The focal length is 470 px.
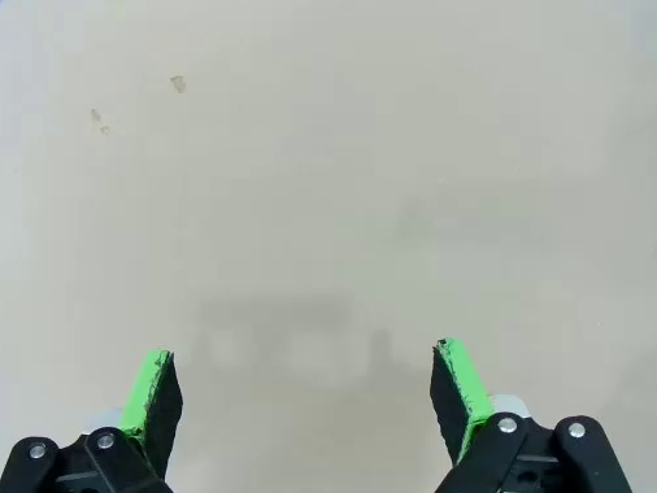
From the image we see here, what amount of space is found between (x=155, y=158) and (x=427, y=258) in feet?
0.542

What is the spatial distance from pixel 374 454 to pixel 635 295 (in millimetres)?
178

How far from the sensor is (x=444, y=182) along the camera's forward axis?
24.7 cm

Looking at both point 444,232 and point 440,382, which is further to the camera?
point 444,232

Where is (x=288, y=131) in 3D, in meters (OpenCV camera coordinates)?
(-0.022, -0.064, 0.255)

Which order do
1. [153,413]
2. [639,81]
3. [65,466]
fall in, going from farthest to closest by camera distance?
1. [639,81]
2. [153,413]
3. [65,466]

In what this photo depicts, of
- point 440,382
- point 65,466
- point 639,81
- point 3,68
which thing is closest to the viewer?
point 65,466

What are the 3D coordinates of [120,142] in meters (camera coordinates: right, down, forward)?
(-0.127, -0.064, 0.263)

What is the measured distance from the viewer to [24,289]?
26.3 centimetres

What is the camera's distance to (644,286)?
0.772ft

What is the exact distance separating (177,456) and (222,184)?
0.161 metres

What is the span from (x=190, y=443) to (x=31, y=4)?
339mm

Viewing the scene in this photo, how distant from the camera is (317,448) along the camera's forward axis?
245 mm

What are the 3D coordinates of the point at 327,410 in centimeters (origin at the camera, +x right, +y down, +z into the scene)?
(0.0, 8.9, 24.6)

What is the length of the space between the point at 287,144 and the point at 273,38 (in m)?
0.068

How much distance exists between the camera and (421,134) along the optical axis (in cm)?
24.9

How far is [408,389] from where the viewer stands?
0.799 ft

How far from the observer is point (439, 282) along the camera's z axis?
24.5cm

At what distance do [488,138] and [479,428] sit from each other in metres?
0.183

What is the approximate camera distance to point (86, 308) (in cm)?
25.8

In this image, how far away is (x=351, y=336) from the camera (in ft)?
0.810

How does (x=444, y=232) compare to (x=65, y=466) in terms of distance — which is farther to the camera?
(x=444, y=232)

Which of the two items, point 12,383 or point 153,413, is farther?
point 12,383
